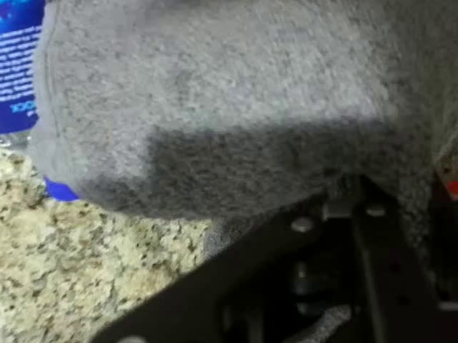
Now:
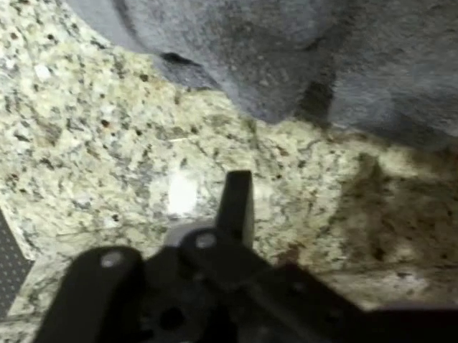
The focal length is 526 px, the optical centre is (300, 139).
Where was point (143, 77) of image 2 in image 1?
out of view
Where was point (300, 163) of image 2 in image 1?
[33, 293]
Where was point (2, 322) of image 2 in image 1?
out of view
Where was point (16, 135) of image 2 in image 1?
out of view
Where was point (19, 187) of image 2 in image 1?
out of view
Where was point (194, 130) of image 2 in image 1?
out of view
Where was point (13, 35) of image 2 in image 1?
out of view
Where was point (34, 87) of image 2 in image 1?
out of view
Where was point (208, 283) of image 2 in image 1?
on the gripper
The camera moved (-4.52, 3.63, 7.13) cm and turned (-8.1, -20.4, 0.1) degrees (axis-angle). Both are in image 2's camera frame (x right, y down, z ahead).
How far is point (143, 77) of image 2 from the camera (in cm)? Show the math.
Same point in image 1: out of view, so can't triangulate
Estimated depth ≈ 31.9 cm
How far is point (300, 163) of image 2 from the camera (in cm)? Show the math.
Same point in image 1: (33, 293)
Lens distortion: small
With the camera's turn undone = (33, 293) rotated by (8.1, 20.4, -0.1) degrees = (244, 203)
Shift in x = 244 − 300 = -56 px
Pixels from centre = 244 − 300 = -56 px
Depth = (focal length × move right − pixels from centre × move ahead) ÷ shift = (526 × (-4.52) − (-56) × 7.13) ÷ (-56) = (-2377.52 − (-399.28)) ÷ (-56) = -1978.24 ÷ (-56) = 35.3 cm
